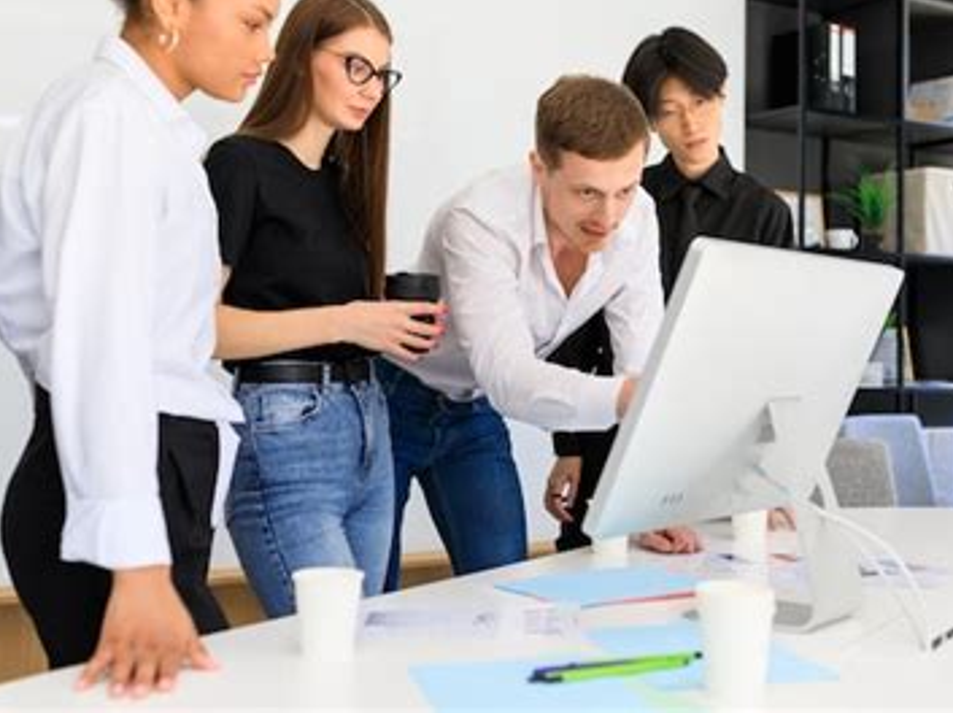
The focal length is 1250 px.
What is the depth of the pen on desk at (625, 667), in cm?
107.4
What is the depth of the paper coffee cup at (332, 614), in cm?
108.4
